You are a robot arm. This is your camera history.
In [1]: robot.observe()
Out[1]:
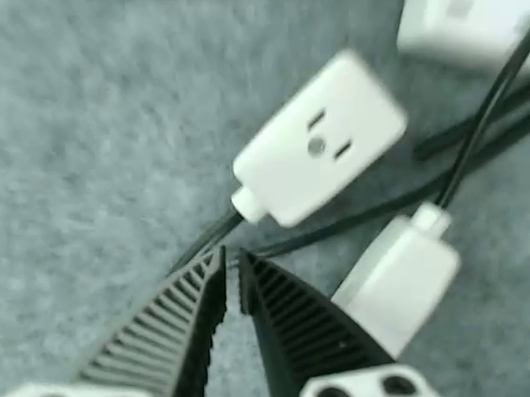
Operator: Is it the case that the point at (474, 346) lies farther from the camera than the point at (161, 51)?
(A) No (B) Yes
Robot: B
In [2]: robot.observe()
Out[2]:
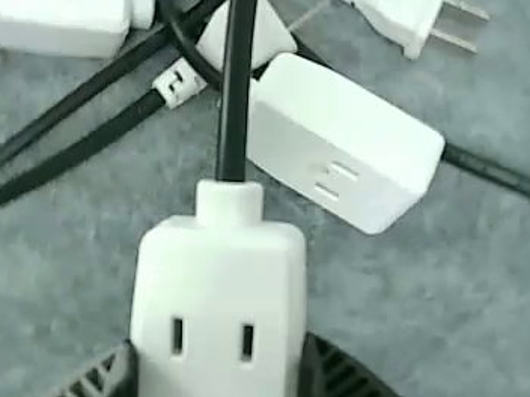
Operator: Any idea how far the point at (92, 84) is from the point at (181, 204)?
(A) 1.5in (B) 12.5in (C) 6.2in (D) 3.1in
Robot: A
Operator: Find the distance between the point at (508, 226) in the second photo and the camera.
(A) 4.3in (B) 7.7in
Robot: B
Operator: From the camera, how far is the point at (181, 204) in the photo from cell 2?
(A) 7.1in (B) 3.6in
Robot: A
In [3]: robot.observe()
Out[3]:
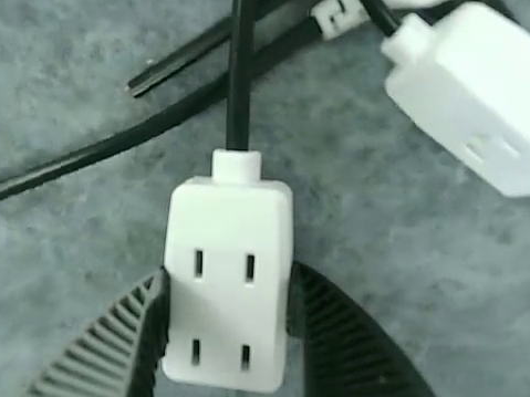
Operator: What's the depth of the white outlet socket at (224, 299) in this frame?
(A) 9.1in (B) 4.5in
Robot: B
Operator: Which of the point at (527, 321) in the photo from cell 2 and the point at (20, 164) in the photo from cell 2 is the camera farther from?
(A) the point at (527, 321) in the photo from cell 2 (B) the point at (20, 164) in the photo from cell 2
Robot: A
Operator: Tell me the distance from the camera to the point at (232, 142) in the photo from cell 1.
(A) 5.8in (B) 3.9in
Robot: A
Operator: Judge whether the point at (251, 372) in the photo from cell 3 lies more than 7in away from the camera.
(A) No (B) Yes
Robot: A
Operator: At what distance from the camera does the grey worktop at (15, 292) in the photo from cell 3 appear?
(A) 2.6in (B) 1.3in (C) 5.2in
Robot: C
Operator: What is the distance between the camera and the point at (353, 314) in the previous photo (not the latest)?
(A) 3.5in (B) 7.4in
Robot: B
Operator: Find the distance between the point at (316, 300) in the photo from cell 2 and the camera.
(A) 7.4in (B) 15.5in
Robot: A
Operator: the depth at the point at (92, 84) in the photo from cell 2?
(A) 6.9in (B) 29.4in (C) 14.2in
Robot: A
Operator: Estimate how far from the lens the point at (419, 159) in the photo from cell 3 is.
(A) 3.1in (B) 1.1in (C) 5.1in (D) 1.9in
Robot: C
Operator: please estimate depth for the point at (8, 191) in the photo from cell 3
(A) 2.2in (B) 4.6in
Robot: B
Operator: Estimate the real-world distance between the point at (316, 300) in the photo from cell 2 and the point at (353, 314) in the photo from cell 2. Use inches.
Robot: 0.4in
